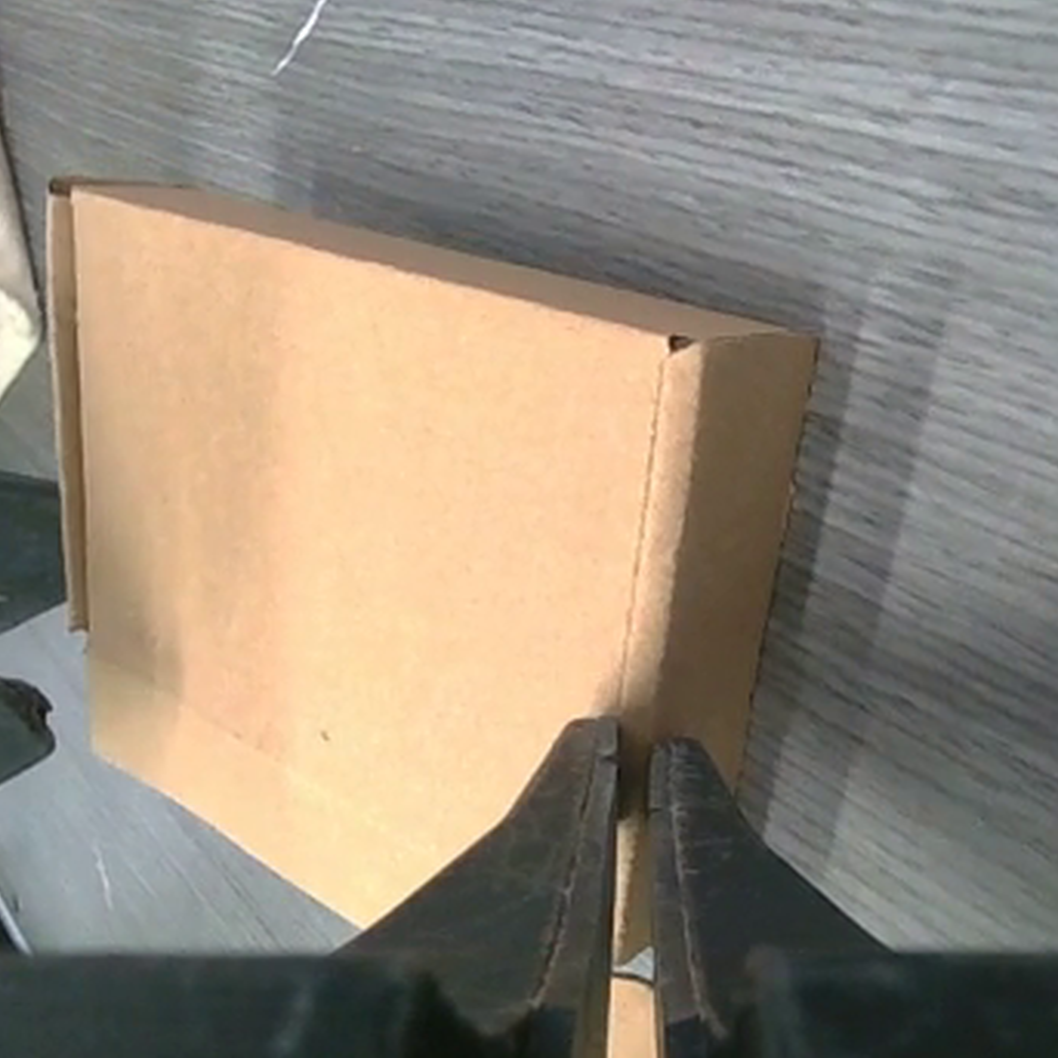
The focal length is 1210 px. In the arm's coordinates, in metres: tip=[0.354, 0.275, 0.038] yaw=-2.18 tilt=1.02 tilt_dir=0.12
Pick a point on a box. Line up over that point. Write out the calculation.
Box: at (414, 507)
Going straight down, the gripper lands at: (744, 723)
Gap right in the picture ≈ -0.032 m
Gap up in the picture ≈ 0.028 m
Picture right, in the arm's axes = (cos(yaw), sin(yaw)) = (cos(-2.18), sin(-2.18)) = (-0.572, -0.820)
Picture up, in the arm's axes = (-sin(yaw), cos(yaw)) = (0.820, -0.572)
Move = gap right × picture right + gap up × picture up = -0.032 × (-0.572, -0.820) + 0.028 × (0.820, -0.572) = (0.041, 0.010) m
Goal = tip + move = (0.354, 0.275) + (0.041, 0.010) = (0.395, 0.285) m
Distance to move = √(0.041² + 0.010²) = 0.042 m
Lined up before moving (within 0.02 m)? 0.042 ≥ 0.02, so no
